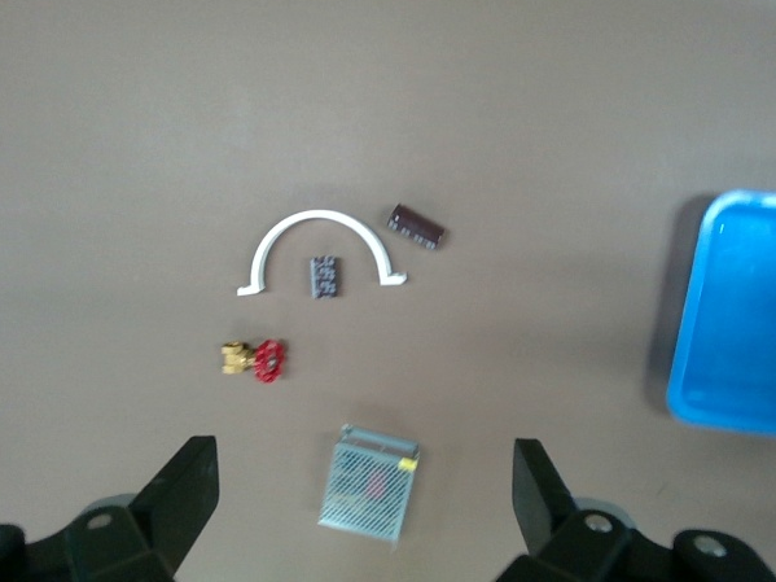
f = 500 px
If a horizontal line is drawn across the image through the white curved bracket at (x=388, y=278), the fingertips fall below it.
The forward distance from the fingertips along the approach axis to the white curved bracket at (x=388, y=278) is 419 mm.
